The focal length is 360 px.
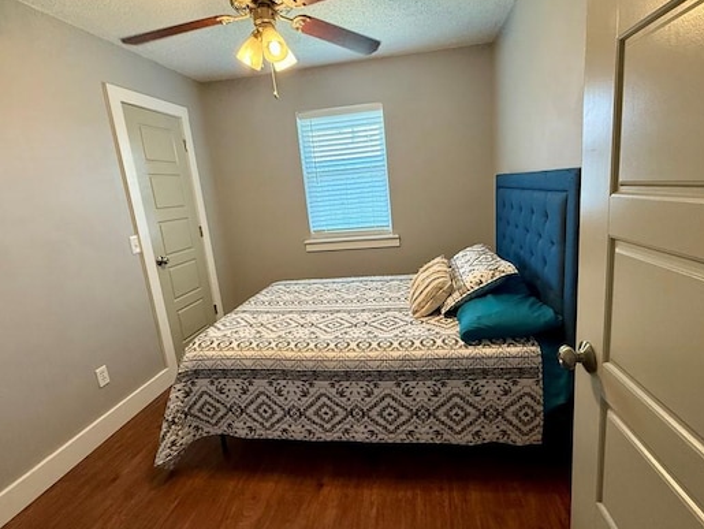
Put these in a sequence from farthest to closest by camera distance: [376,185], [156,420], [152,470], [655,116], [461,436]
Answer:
[376,185], [156,420], [152,470], [461,436], [655,116]

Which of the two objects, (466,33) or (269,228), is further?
(269,228)

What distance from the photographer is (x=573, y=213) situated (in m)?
1.43

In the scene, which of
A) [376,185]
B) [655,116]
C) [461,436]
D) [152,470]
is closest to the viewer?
[655,116]

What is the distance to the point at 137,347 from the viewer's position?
258 cm

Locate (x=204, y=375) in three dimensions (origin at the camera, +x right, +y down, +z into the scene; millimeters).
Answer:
(-734, 553, 1877)

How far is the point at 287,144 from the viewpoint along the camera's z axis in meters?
3.41

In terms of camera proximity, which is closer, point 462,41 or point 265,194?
point 462,41

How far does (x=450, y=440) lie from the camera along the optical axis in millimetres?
1672

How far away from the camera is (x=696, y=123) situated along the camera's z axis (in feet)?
1.65

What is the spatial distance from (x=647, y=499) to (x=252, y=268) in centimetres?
353

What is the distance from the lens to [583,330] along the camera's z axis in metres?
0.89

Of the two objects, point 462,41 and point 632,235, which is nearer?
point 632,235

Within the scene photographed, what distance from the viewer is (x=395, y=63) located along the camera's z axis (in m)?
3.06

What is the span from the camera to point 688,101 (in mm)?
515

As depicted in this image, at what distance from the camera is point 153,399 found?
2687 mm

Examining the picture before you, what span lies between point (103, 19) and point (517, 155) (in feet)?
8.74

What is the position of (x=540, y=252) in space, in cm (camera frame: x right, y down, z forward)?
(96, -6, 178)

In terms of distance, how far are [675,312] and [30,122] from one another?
2722 mm

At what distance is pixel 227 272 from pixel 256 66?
7.83 ft

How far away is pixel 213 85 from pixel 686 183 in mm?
3734

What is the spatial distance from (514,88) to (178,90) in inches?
106

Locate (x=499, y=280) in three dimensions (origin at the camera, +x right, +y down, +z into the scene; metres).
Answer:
(0.76, 0.08, 1.80)
